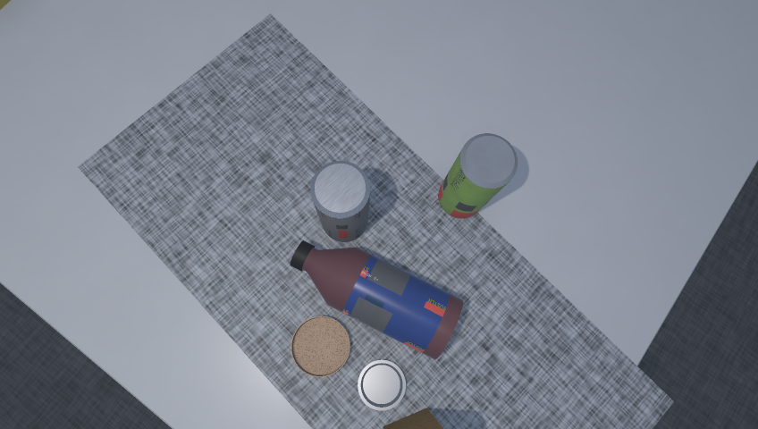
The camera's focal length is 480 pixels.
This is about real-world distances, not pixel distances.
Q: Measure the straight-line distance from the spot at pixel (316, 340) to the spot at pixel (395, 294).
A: ~4 in.
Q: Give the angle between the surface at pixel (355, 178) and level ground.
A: ~0 degrees.
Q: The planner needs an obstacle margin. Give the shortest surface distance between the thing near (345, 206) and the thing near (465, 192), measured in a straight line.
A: ~3 in.
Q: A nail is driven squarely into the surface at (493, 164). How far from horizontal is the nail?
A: ~90 degrees.
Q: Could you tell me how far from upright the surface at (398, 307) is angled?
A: ~80 degrees.
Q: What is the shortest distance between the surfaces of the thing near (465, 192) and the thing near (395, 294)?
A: ~3 in.
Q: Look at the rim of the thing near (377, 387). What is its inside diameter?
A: ~2 in.
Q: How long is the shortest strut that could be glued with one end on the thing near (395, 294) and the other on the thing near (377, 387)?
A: ~1 in.
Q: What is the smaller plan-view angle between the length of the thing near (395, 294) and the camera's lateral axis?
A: ~26 degrees.
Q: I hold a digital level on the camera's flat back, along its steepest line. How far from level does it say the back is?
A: ~13 degrees.
